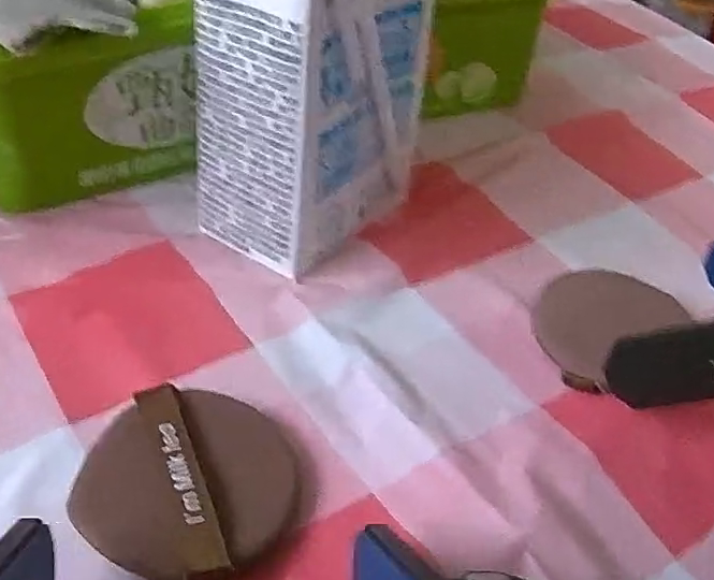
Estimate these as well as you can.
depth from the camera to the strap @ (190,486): 16.8cm
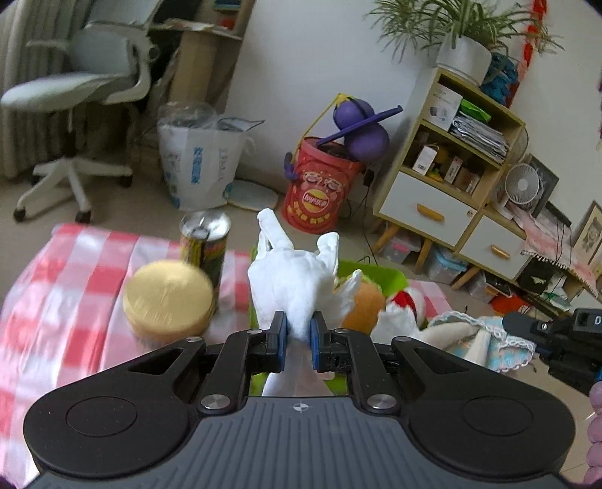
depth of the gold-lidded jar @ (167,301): 21.6cm
